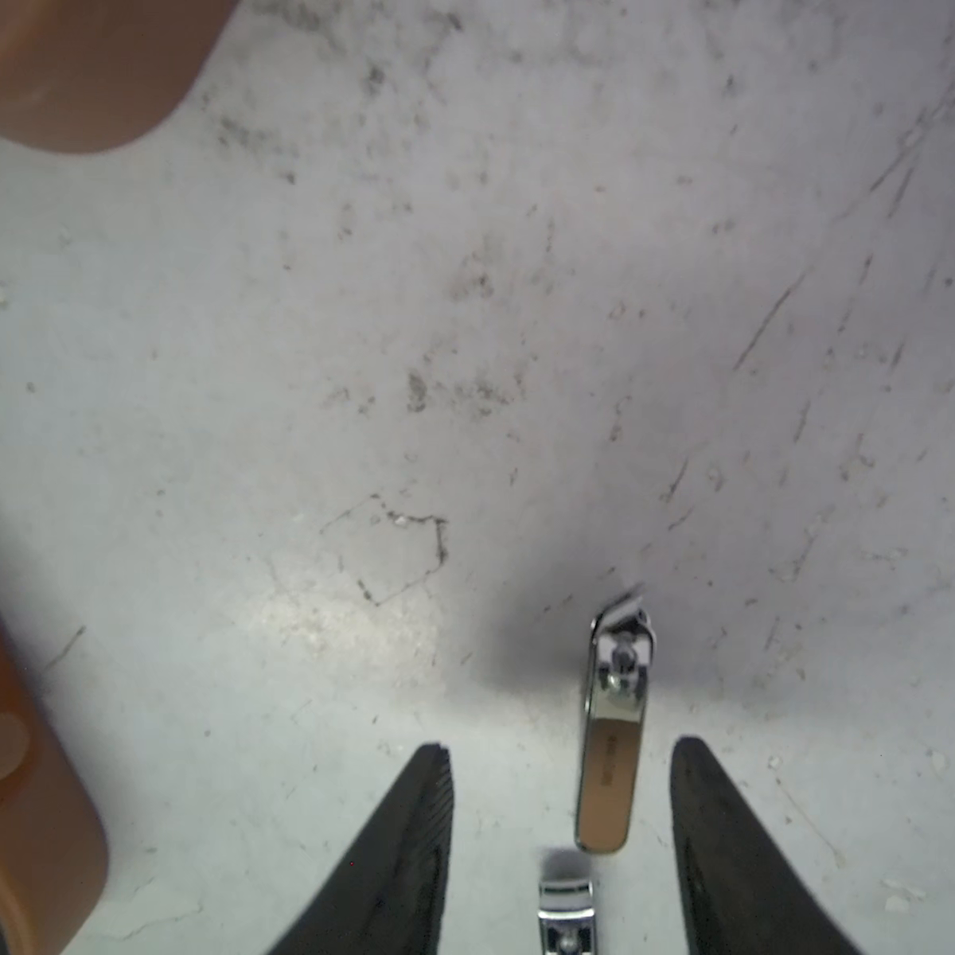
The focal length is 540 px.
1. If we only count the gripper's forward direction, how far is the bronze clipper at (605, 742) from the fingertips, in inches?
0.5 in.
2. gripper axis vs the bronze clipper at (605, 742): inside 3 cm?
Yes.
